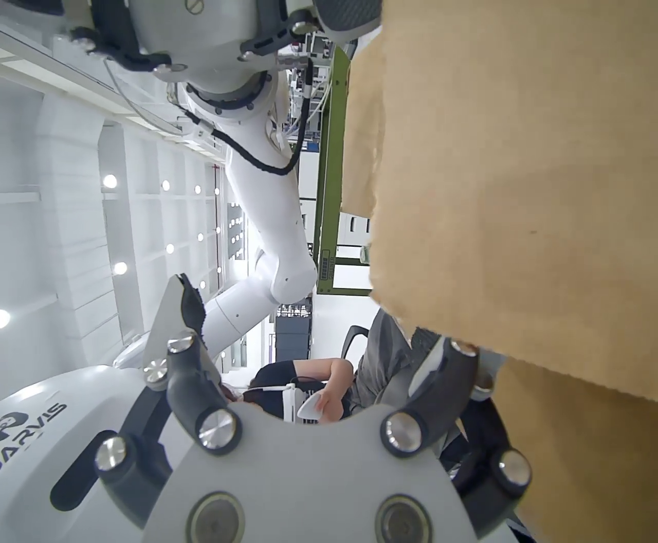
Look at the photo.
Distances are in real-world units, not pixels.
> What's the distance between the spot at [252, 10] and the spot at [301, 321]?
It's about 5.5 m.
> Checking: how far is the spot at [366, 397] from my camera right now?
It's about 0.8 m away.
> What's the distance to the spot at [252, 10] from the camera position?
It's 0.1 m away.
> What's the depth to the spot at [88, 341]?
I'd estimate 4.1 m.
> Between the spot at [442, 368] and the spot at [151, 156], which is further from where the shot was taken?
The spot at [151, 156] sits farther back.
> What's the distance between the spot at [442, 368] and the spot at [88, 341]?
Estimated: 5.8 m.
